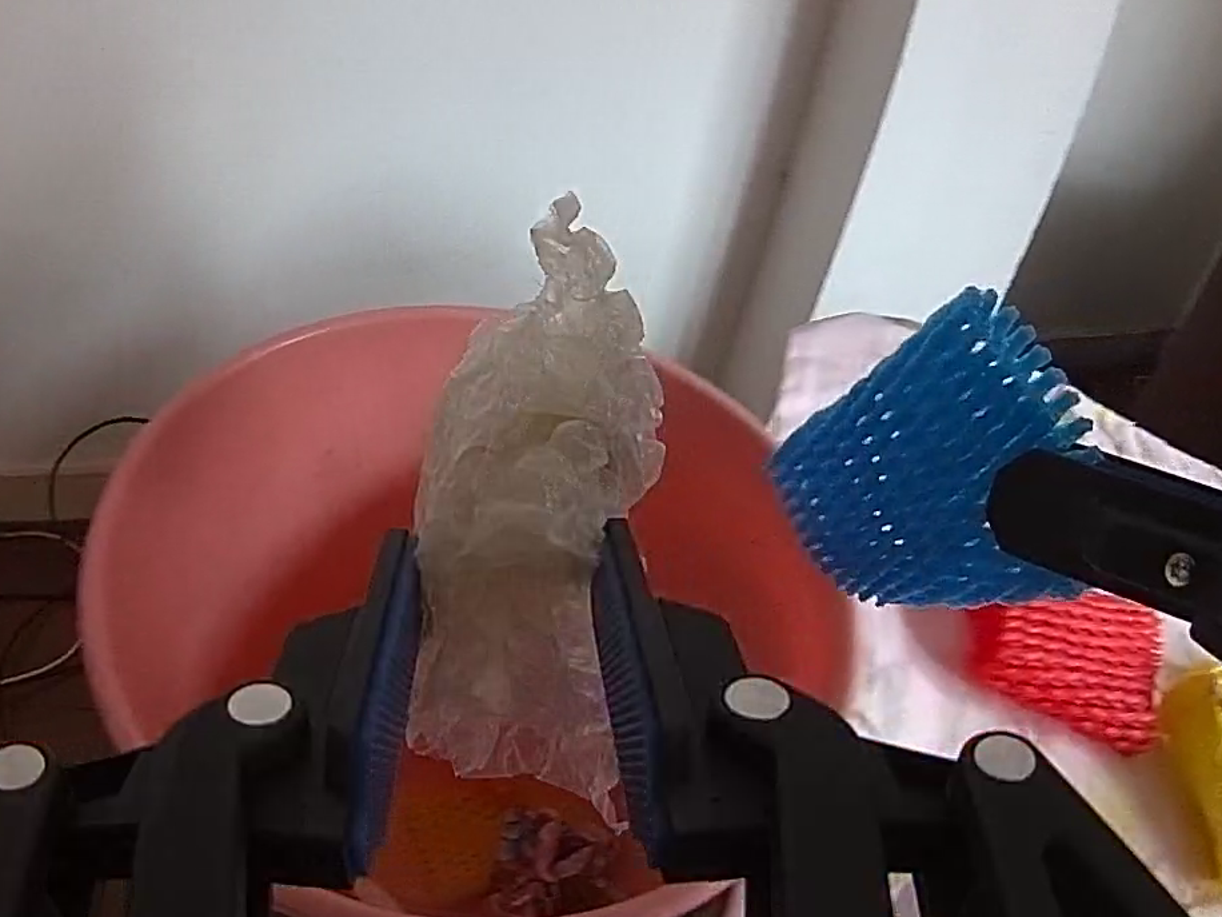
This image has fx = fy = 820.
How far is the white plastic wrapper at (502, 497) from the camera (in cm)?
12.3
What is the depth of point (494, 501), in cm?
11.6
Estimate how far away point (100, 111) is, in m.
0.573
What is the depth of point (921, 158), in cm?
65.4
